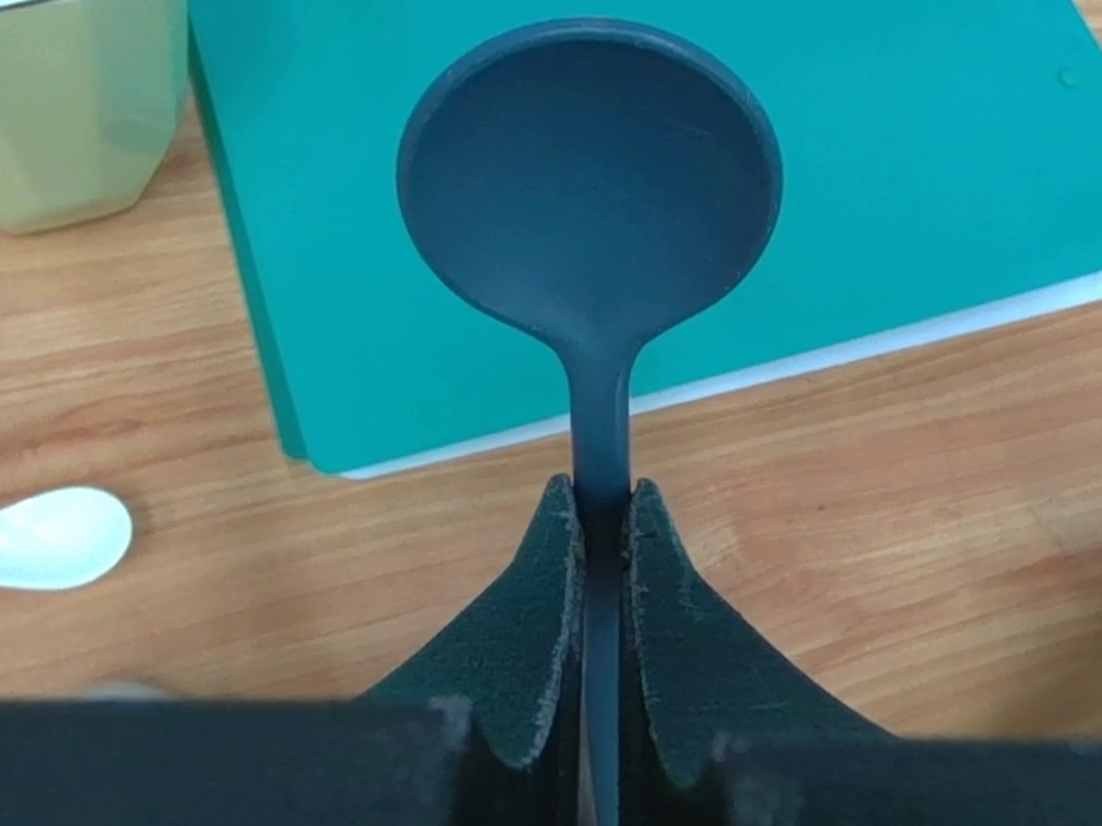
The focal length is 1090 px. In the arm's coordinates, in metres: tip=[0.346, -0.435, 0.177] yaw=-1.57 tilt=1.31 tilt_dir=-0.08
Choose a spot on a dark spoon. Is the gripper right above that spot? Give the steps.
Dark spoon: pixel (591, 156)
Going straight down, the gripper lands at: (430, 679)
Offset right in the image ≈ -0.014 m, after correcting for the viewing angle (in raw pixels, the point is right of the landing spot)
Offset up in the image ≈ 0.029 m
Image right, in the arm's axes = (cos(yaw), sin(yaw)) = (cos(-1.57), sin(-1.57)) = (0.001, -1.000)
Image up, in the arm's axes = (-sin(yaw), cos(yaw)) = (1.000, 0.001)
Move = offset right · image right + offset up · image up = -0.014 · (0.001, -1.000) + 0.029 · (1.000, 0.001) = (0.029, 0.014) m
Target = tip + move = (0.346, -0.435) + (0.029, 0.014) = (0.375, -0.421) m
Length of the move = √(0.029² + 0.014²) = 0.032 m
Lined up (within 0.02 m)? 0.032 ≥ 0.02, so no
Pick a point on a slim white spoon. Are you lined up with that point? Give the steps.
Slim white spoon: pixel (40, 544)
Going straight down, the gripper lands at: (430, 679)
Offset right in the image ≈ -0.100 m
Offset up in the image ≈ 0.025 m
Image right, in the arm's axes = (cos(yaw), sin(yaw)) = (cos(-1.57), sin(-1.57)) = (0.001, -1.000)
Image up, in the arm's axes = (-sin(yaw), cos(yaw)) = (1.000, 0.001)
Move = offset right · image right + offset up · image up = -0.100 · (0.001, -1.000) + 0.025 · (1.000, 0.001) = (0.025, 0.100) m
Target = tip + move = (0.346, -0.435) + (0.025, 0.100) = (0.371, -0.335) m
Length of the move = √(0.025² + 0.100²) = 0.103 m
Lined up (within 0.02 m)? 0.103 ≥ 0.02, so no
